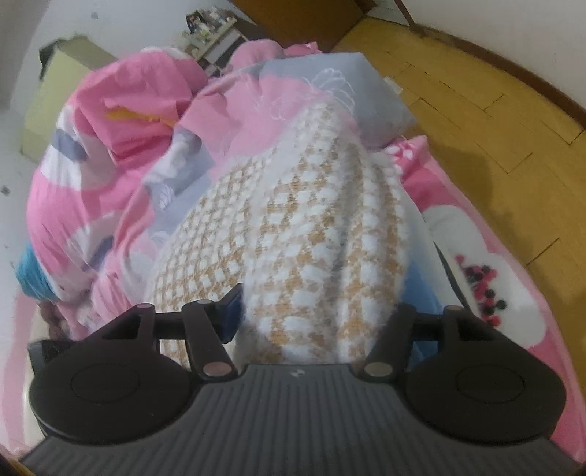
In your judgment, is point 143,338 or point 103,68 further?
point 103,68

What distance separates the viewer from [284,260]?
0.325 feet

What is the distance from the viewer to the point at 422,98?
41.49 inches

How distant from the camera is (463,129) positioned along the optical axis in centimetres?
85.2

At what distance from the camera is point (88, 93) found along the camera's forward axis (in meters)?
0.383

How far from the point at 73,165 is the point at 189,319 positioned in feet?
1.799

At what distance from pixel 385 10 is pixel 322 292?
2561mm

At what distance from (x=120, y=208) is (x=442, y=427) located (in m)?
0.566

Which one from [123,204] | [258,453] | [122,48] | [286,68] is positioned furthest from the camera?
[122,48]

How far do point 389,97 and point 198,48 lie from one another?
2020mm

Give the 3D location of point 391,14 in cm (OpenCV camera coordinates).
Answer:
(76.5, -169.3, 161.9)

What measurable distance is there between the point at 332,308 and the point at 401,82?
143.4cm

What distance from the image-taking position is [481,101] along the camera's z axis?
0.828 meters

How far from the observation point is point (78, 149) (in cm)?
40.4

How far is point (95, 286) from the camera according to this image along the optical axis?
19.53 inches

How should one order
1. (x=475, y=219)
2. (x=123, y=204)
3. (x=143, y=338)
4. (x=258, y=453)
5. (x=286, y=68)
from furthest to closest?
1. (x=123, y=204)
2. (x=286, y=68)
3. (x=475, y=219)
4. (x=143, y=338)
5. (x=258, y=453)

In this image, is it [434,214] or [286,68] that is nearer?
[434,214]

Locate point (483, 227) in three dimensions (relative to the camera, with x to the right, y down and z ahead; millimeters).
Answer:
(204, 3, 249)

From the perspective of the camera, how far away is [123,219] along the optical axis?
16.18 inches

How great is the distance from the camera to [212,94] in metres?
0.465

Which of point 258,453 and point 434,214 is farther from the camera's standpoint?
point 434,214

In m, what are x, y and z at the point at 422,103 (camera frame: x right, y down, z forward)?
(0.562, -0.542, 1.042)

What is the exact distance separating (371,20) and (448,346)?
97.03 inches
